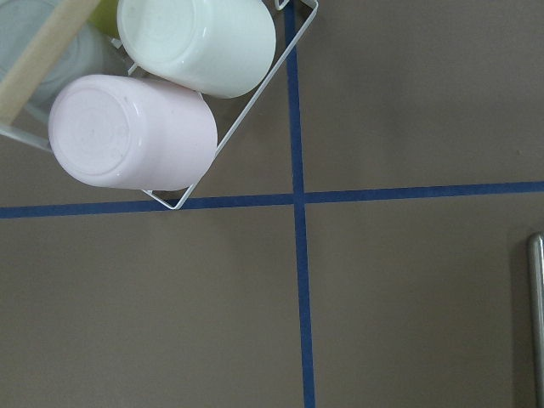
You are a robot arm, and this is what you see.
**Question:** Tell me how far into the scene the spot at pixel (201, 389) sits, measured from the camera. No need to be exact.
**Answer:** 14 in

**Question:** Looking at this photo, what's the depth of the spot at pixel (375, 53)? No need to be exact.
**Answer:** 14 in

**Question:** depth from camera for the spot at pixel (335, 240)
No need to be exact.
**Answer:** 14 in

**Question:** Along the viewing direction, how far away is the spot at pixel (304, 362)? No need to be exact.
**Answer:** 14 in

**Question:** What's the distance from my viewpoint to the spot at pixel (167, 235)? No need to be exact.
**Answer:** 14 in

